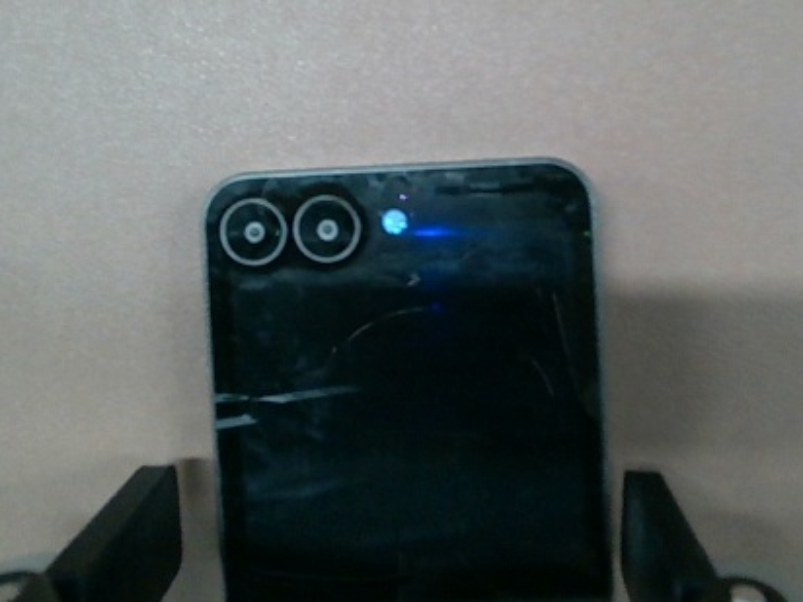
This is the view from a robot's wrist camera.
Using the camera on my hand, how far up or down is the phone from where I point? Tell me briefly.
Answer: Jog 41 millimeters up.
